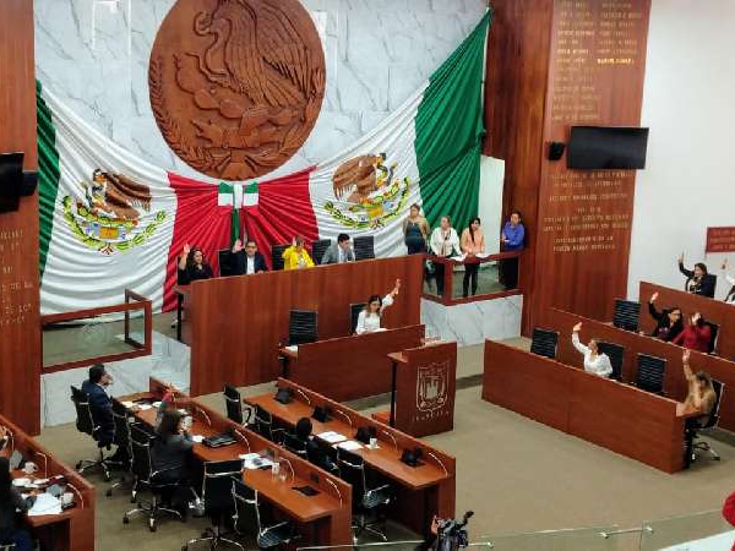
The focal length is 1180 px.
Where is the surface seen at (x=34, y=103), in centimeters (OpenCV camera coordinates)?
(-328, -170, 1158)

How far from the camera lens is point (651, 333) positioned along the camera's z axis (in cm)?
1526

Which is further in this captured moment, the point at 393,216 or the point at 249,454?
the point at 393,216

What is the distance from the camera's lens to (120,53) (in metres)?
13.5

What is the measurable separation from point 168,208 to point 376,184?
3078 millimetres

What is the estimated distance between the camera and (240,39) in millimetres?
14285

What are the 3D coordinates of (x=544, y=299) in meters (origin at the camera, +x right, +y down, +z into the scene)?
(2.39, 0.32, 15.95)

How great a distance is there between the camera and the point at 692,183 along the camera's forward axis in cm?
1677

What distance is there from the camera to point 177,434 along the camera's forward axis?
1001 cm

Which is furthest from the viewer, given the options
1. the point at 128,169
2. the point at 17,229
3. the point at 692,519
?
the point at 128,169

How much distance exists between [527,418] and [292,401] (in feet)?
10.1

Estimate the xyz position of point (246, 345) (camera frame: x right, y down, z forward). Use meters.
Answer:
(-1.38, 0.81, 13.47)

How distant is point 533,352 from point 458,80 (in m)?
4.49

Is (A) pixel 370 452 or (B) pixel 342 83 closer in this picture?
(A) pixel 370 452

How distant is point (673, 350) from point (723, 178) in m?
4.87

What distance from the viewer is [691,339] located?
1366cm

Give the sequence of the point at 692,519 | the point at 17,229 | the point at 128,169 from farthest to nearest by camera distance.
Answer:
1. the point at 128,169
2. the point at 17,229
3. the point at 692,519

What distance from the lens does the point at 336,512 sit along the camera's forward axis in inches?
363

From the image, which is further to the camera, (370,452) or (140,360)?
(140,360)

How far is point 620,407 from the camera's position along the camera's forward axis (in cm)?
1223

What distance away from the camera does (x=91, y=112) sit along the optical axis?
43.9 feet

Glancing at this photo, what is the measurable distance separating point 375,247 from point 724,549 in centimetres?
801

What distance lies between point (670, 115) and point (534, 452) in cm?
624
